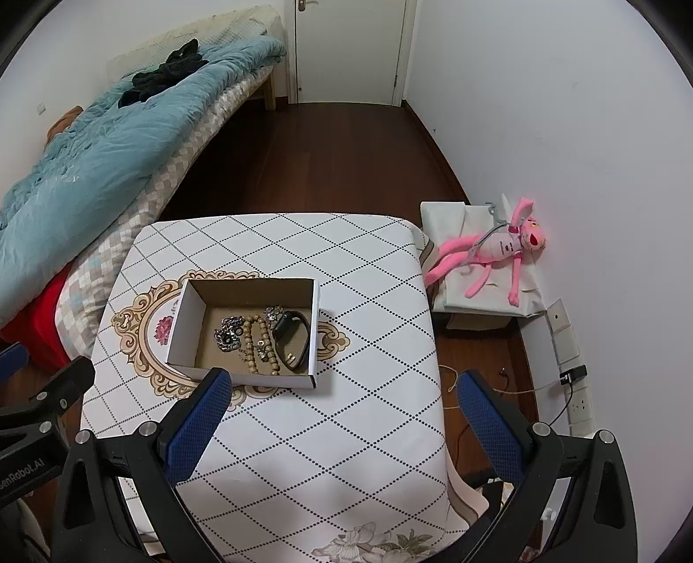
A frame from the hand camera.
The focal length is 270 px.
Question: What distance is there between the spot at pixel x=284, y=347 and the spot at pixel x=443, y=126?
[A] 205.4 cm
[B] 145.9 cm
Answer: B

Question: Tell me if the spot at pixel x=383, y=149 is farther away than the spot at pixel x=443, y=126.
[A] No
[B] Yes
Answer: B

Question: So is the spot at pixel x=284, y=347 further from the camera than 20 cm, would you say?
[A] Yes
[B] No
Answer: A

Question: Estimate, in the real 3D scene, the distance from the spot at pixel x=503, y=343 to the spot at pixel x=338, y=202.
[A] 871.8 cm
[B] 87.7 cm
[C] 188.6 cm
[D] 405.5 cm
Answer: B

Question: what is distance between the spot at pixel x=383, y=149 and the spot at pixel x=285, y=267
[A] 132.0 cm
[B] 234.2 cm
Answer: A

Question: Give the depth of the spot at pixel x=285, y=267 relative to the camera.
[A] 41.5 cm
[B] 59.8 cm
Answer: A

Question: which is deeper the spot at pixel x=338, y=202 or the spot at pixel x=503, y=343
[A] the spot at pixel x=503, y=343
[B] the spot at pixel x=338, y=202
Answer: B

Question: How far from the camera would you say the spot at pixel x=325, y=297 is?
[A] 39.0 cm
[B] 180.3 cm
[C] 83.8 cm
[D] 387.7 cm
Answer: A

